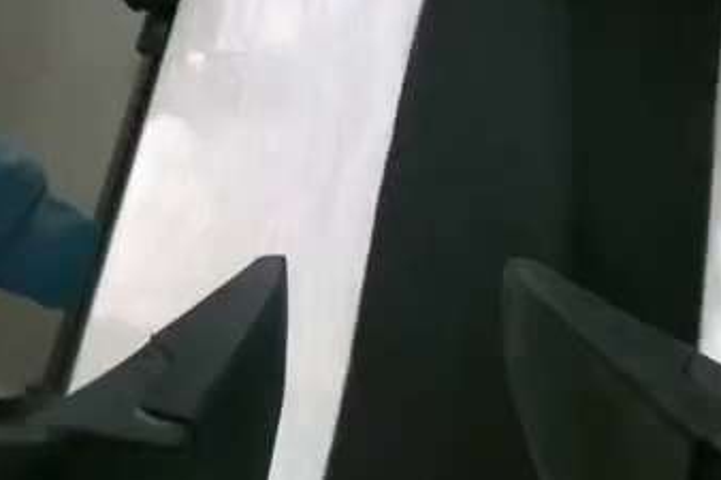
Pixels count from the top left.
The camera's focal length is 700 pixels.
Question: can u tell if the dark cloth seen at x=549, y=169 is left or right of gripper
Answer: Right

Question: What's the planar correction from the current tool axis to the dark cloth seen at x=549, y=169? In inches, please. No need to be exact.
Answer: 2 in right; 1 in down

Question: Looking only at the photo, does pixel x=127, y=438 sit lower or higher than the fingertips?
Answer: Lower

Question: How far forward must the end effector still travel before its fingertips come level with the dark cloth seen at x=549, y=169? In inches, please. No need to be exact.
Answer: 5 in

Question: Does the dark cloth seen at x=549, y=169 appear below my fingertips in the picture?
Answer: No

